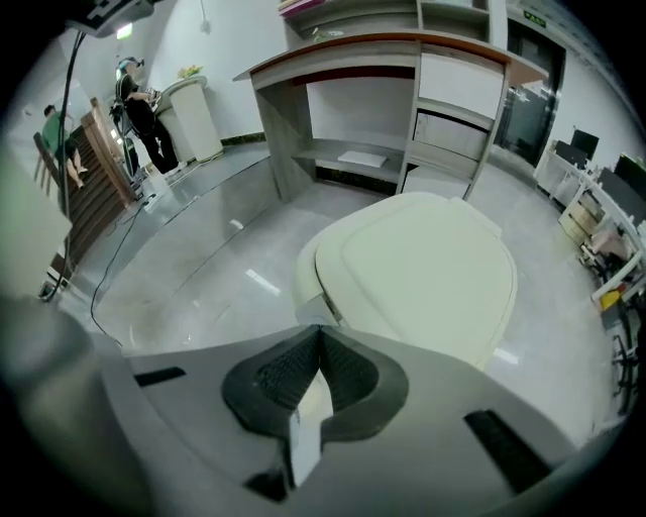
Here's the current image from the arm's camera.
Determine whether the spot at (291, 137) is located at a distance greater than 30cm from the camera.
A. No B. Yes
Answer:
B
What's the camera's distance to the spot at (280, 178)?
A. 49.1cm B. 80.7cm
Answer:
B
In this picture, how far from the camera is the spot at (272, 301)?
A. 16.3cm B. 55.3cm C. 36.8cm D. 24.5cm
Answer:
B
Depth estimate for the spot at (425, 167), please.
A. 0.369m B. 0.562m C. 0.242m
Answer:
A
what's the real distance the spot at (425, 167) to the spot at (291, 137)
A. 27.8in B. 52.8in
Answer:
A
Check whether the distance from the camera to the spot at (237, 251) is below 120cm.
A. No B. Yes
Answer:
B
